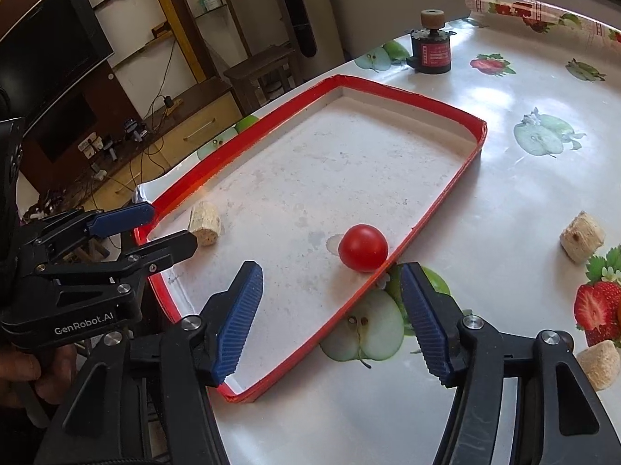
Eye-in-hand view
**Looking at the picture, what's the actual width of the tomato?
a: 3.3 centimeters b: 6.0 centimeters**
a: 3.3 centimeters

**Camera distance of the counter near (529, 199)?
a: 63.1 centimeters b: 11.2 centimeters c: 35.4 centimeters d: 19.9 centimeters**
d: 19.9 centimeters

